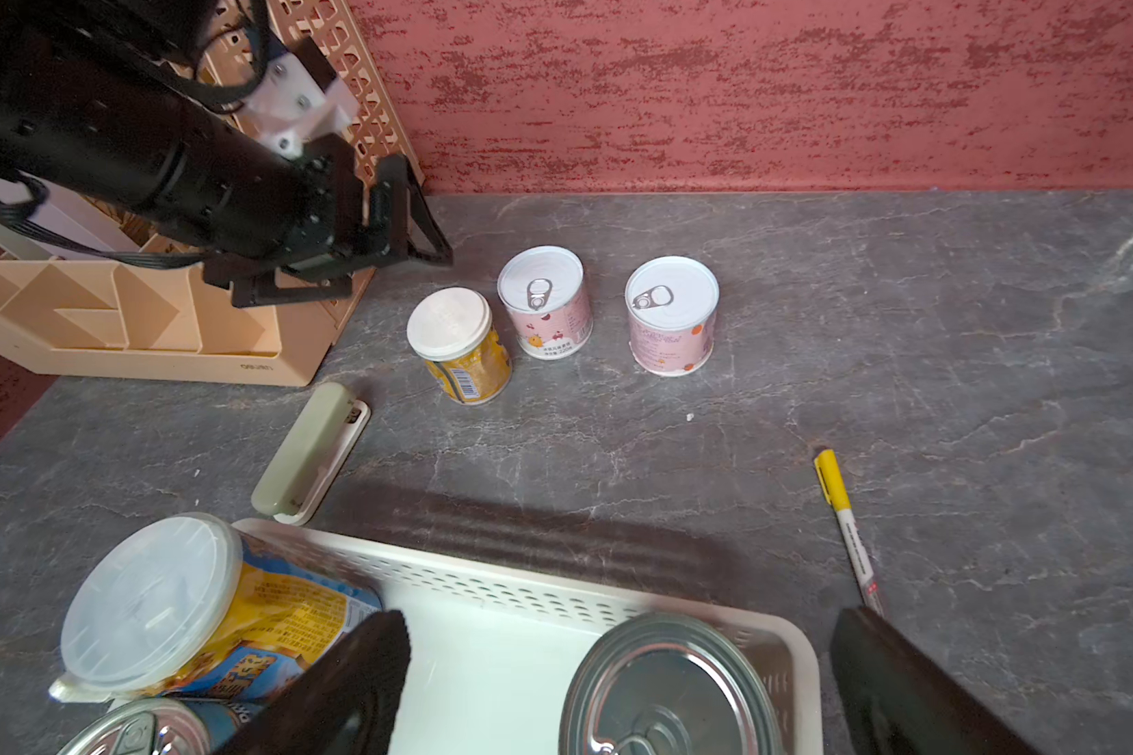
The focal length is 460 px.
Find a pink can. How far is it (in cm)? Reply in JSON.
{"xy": [672, 293], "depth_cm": 37.5}
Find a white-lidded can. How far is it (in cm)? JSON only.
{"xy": [540, 282], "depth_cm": 39.8}
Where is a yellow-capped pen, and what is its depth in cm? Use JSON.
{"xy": [828, 467], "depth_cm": 33.4}
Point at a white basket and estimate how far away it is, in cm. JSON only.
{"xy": [504, 627], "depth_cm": 30.6}
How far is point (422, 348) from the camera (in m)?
0.355
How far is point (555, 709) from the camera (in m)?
0.279
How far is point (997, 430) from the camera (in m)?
0.345
